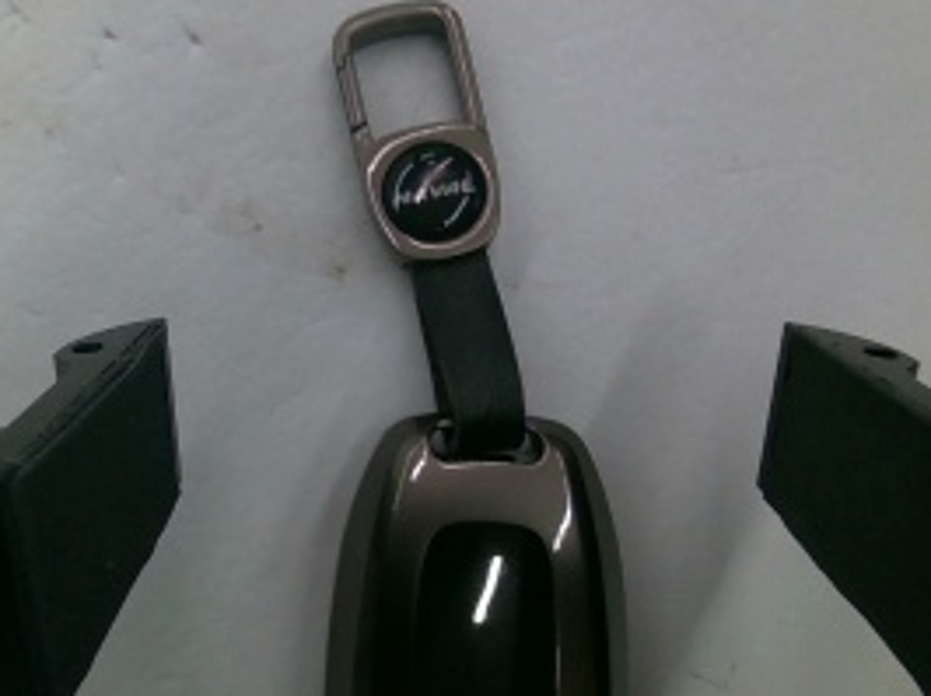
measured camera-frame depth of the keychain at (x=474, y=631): 8.7 centimeters
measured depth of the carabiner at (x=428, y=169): 11.7 centimeters
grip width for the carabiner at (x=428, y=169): 2.1 centimeters
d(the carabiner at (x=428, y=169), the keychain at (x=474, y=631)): 6.6 centimeters
